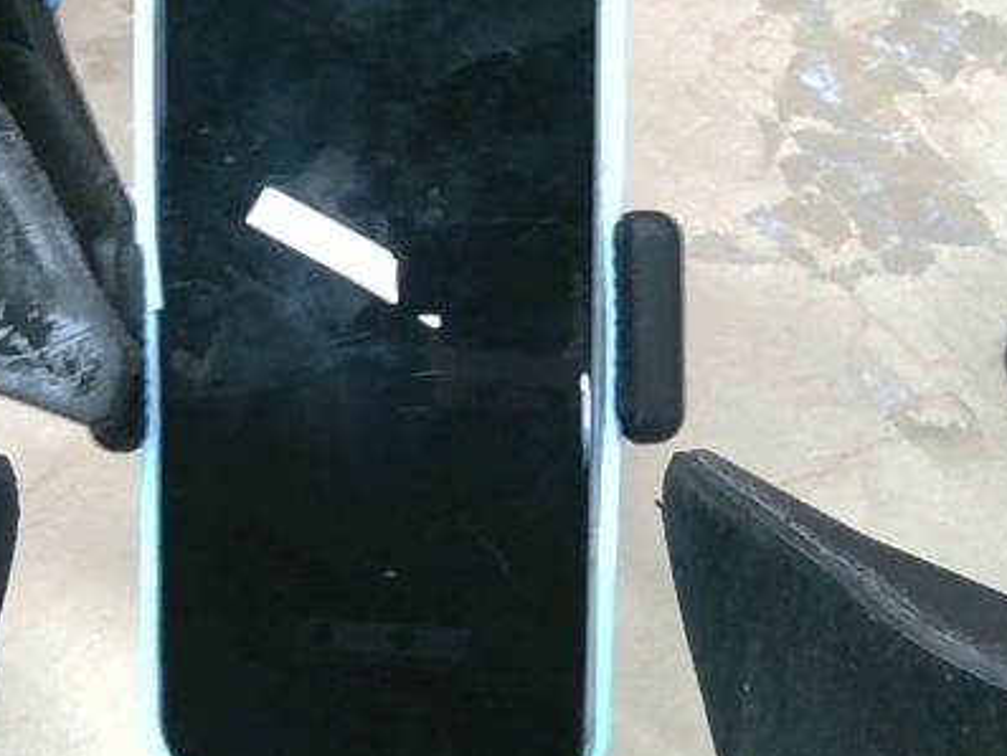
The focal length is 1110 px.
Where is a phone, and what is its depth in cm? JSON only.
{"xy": [379, 1], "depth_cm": 17.4}
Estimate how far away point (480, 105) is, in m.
0.17
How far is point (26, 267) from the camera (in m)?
0.16
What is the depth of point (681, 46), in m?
0.46
